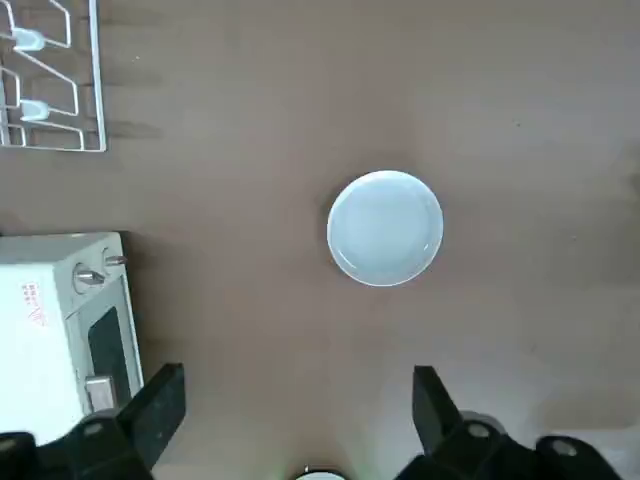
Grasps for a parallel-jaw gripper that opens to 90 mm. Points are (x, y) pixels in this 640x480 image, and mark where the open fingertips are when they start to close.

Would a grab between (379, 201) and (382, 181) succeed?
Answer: No

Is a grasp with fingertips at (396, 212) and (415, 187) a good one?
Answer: No

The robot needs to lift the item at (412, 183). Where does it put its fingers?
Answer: [[388, 222], [424, 177]]

